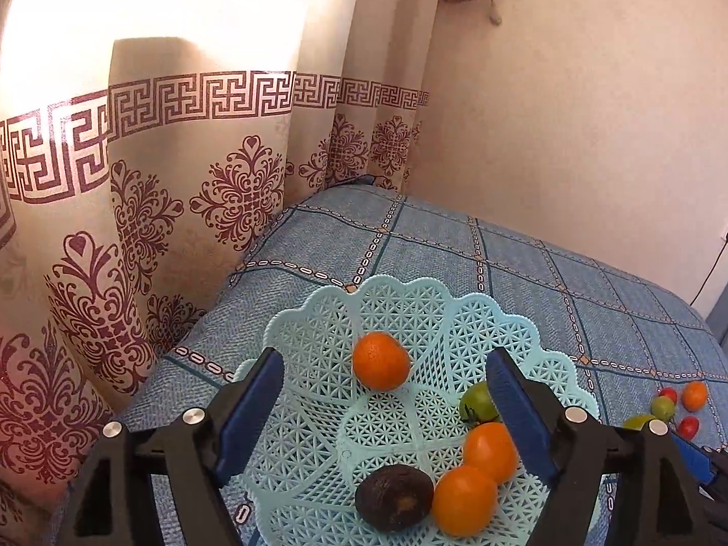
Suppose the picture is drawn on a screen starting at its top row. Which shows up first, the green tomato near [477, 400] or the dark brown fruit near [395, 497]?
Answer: The green tomato.
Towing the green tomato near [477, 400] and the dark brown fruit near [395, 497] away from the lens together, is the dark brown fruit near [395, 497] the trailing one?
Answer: Yes.
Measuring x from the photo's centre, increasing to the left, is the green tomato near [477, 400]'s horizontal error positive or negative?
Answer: Negative.
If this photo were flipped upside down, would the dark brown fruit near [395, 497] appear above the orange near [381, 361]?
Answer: Yes.
